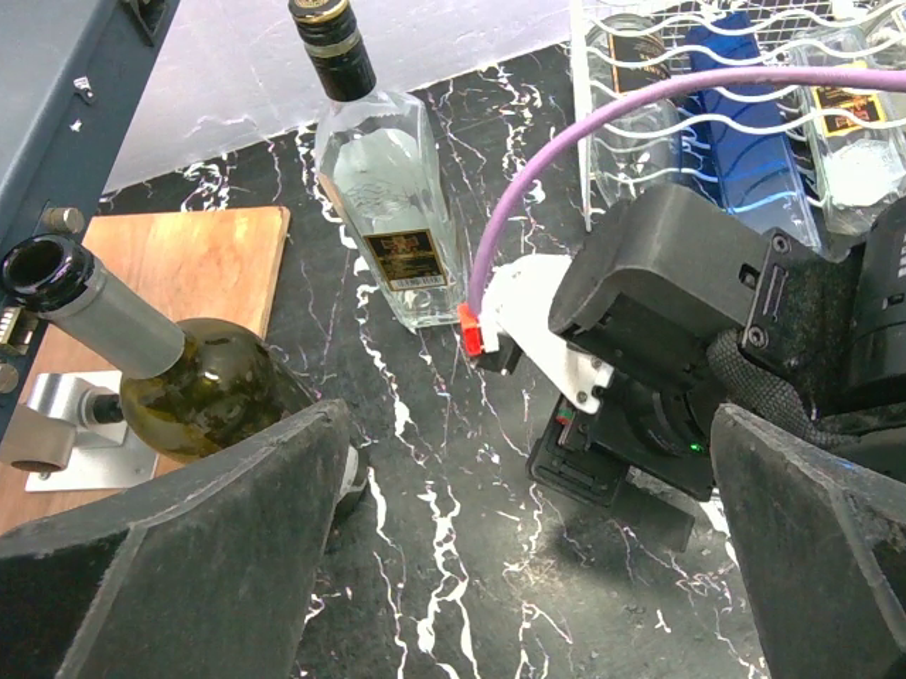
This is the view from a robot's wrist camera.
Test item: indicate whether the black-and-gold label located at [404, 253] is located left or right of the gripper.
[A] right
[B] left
[B] left

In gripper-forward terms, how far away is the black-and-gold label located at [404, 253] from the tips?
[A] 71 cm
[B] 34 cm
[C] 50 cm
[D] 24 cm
[D] 24 cm

